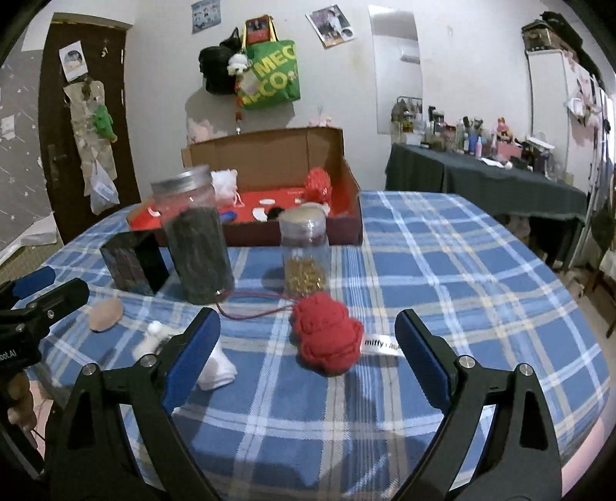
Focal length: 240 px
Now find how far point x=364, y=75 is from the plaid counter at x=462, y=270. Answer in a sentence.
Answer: The distance from the plaid counter at x=462, y=270 to point x=364, y=75 is 1332 mm.
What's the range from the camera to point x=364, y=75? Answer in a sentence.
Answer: From the viewpoint of this photo, point x=364, y=75 is 1086 mm away.
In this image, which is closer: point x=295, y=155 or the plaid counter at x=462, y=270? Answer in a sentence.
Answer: Between point x=295, y=155 and the plaid counter at x=462, y=270, the one more in the foreground is the plaid counter at x=462, y=270.
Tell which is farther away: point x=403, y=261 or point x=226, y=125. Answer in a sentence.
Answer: For point x=403, y=261 versus point x=226, y=125, the deeper object is point x=226, y=125.
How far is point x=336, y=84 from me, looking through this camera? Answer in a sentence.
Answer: The camera depth at point x=336, y=84 is 1132 mm.
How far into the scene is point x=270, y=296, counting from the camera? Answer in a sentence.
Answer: Along the camera's viewing axis, point x=270, y=296 is 225 mm out.
